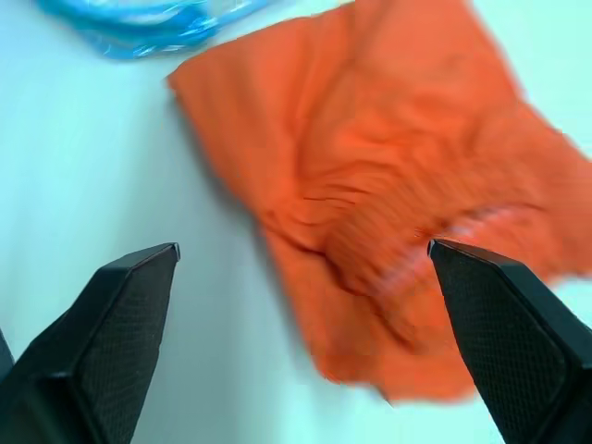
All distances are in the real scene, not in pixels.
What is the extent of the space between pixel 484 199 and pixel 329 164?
0.065 meters

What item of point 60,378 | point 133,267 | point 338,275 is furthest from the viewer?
point 338,275

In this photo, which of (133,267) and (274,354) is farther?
(274,354)

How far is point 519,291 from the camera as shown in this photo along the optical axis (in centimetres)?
6.7

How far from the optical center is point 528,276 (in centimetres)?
7.1

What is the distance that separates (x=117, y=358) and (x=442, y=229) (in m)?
0.122

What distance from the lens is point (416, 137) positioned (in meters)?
0.158

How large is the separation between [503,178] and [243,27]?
167 mm

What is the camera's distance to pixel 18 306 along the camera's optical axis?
0.545 ft

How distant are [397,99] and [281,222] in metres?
0.074

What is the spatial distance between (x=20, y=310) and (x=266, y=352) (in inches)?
4.53

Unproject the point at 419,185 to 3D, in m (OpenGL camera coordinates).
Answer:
(0.053, 0.015, -0.150)

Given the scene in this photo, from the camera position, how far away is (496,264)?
0.244 ft

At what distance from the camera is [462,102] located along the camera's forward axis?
16.4 centimetres

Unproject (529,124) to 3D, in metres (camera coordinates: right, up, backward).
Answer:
(0.113, 0.046, -0.170)

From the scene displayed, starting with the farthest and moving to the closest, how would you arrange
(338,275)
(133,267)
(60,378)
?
1. (338,275)
2. (133,267)
3. (60,378)

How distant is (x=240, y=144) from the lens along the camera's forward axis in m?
0.159

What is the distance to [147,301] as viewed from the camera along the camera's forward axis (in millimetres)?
80

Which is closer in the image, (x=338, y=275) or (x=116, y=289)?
(x=116, y=289)

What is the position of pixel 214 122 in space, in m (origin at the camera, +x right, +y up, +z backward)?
(-0.034, 0.044, -0.164)

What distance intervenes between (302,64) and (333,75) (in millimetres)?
16

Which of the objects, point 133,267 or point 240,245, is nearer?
point 133,267

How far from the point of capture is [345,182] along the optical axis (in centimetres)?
15.1
